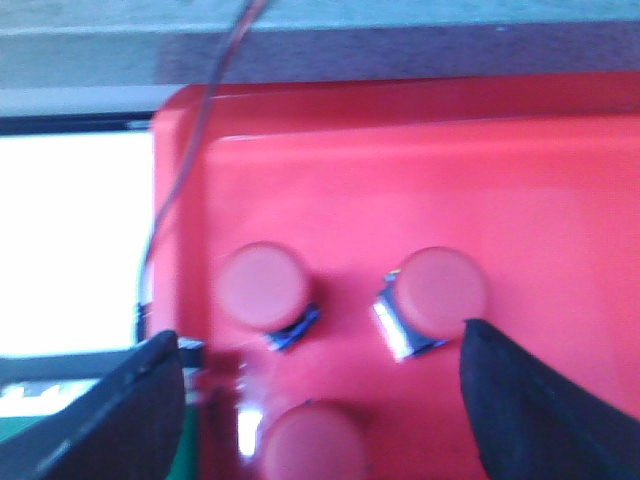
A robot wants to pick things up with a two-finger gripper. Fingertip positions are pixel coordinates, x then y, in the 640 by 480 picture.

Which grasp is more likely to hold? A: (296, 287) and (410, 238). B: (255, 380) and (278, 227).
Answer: B

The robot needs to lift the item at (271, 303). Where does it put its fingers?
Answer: [[208, 326], [329, 275]]

